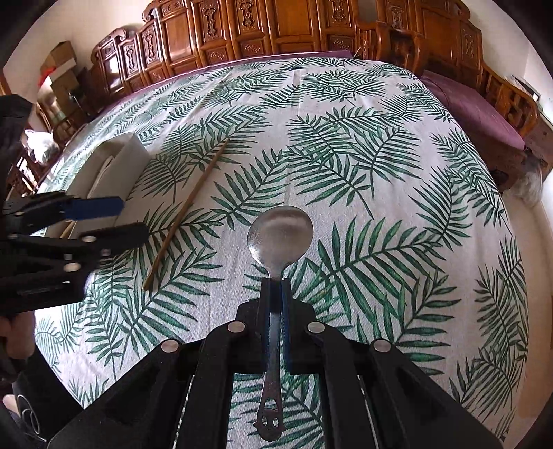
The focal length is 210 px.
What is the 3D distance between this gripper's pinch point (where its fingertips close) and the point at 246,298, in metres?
0.038

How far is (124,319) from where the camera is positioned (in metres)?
0.157

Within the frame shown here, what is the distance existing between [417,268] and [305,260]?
9.6cm

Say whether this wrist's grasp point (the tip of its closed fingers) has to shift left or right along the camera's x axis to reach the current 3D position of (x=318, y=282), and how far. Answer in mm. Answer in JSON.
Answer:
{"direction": "right", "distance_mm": 31}

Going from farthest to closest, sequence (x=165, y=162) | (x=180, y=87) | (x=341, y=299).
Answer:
(x=180, y=87) > (x=165, y=162) > (x=341, y=299)

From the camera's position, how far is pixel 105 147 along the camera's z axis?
0.859ft

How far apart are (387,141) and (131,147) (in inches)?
13.43

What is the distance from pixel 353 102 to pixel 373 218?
0.226 meters

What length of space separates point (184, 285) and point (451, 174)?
0.317m

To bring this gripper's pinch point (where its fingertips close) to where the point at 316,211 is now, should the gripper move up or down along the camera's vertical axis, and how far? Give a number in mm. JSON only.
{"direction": "up", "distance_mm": 55}

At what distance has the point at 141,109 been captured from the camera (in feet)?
1.436

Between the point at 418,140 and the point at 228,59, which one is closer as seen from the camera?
the point at 418,140

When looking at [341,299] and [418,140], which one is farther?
[418,140]

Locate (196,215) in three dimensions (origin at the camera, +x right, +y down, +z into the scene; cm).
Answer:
(-7.9, -1.8, 20.3)

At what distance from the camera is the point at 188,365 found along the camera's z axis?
0.062 meters

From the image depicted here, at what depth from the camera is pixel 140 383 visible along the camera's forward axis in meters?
0.045

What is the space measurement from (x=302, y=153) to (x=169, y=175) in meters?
0.170

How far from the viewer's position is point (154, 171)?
0.843 feet

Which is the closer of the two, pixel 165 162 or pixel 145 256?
pixel 145 256

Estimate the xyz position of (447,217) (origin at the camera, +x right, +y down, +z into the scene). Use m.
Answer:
(0.171, -0.015, 0.161)

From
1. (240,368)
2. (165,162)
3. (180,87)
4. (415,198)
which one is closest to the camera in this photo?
(240,368)

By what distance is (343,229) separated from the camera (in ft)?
0.567

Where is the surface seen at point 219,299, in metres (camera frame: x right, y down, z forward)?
(-0.044, 0.053, 0.158)

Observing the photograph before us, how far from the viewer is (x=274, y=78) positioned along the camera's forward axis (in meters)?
0.363

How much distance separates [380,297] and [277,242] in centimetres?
8.8

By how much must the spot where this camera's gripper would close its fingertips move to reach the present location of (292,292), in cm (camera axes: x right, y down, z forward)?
(1.2, 0.7, 2.4)

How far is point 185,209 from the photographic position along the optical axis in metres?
0.208
